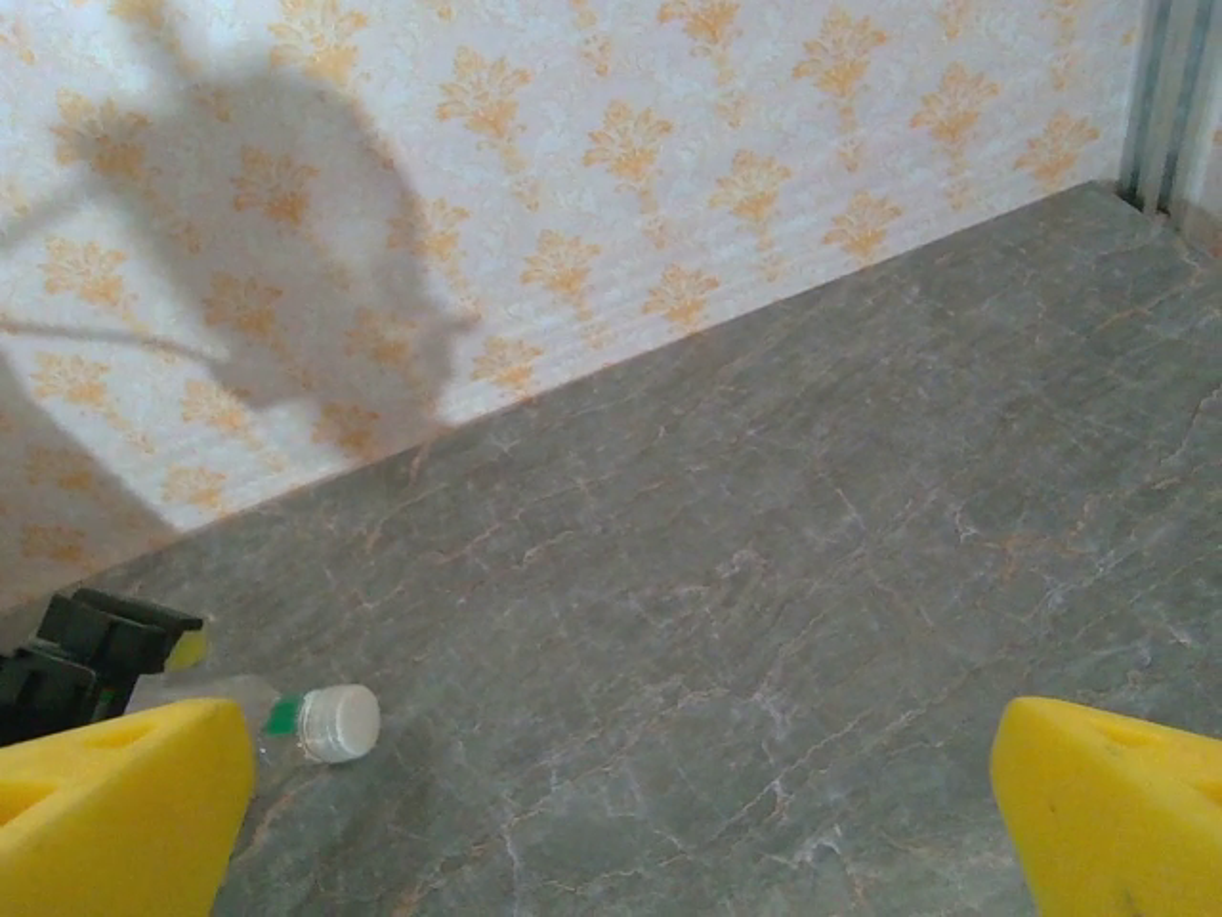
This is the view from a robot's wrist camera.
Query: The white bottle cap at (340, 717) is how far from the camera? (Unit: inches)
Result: Maybe 15.9 inches.
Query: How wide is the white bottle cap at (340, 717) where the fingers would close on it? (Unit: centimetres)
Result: About 4.3 centimetres across.
